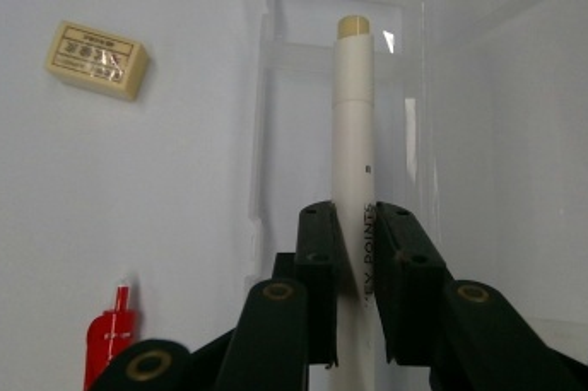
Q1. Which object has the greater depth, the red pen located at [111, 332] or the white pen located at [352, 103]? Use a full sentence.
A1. Seen from the camera, of the red pen located at [111, 332] and the white pen located at [352, 103] the further one is the red pen.

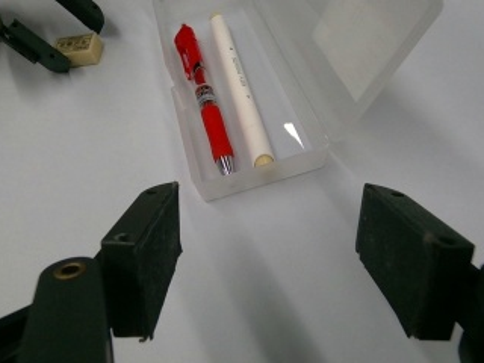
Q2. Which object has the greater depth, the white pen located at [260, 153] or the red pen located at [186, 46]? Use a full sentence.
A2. Seen from the camera, of the white pen located at [260, 153] and the red pen located at [186, 46] the further one is the red pen.

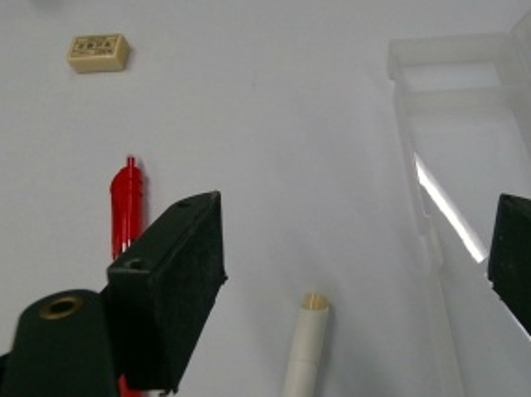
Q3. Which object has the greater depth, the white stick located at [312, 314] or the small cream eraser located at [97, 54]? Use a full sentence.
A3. Seen from the camera, of the white stick located at [312, 314] and the small cream eraser located at [97, 54] the further one is the small cream eraser.

